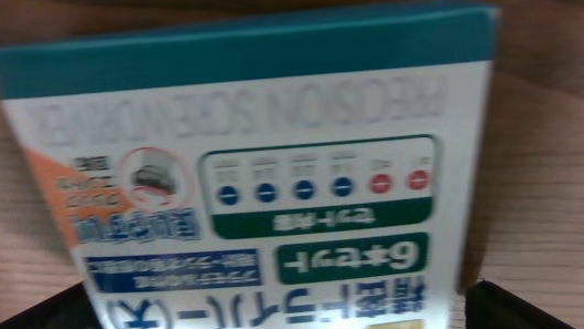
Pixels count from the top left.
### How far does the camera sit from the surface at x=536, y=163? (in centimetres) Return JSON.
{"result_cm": 8.3}

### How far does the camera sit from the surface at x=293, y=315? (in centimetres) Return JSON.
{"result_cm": 7.2}

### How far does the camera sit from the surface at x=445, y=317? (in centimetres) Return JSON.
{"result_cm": 7.4}

